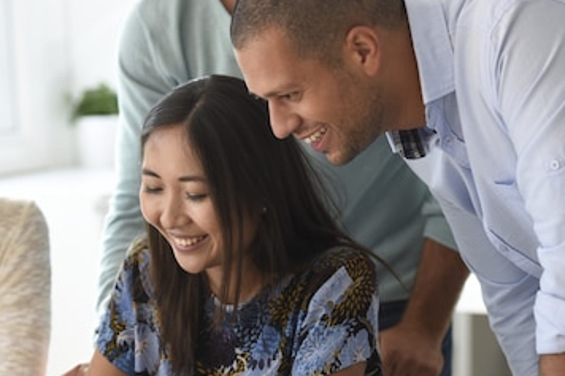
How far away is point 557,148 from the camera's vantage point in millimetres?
1347

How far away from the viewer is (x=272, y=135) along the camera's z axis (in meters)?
1.93

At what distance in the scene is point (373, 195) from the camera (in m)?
2.18

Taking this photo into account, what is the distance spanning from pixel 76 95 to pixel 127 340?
2.34 meters

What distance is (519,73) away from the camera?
1376mm

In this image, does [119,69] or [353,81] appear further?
[119,69]

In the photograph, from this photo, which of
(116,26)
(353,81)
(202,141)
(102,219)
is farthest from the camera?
(116,26)

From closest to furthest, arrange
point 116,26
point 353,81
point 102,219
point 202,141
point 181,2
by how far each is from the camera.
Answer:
point 353,81 < point 202,141 < point 181,2 < point 102,219 < point 116,26

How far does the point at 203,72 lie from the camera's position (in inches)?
87.6

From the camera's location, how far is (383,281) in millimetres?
2184

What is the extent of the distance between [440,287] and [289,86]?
707 mm

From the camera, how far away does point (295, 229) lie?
1.93 meters

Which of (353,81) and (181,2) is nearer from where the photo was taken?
(353,81)

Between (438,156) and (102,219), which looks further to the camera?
(102,219)

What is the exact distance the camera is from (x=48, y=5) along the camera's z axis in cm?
404

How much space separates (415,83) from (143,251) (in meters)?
0.62

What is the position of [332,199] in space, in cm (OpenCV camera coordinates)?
(8, 2, 211)

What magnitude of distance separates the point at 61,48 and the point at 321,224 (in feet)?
7.67

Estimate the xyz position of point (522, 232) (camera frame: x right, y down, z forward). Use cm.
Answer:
(29, 5, 161)

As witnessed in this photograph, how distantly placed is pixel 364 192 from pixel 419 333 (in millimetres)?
248

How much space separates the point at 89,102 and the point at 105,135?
130 mm

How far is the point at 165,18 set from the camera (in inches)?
87.7

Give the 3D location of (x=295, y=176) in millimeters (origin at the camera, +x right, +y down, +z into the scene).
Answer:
(20, -16, 1936)
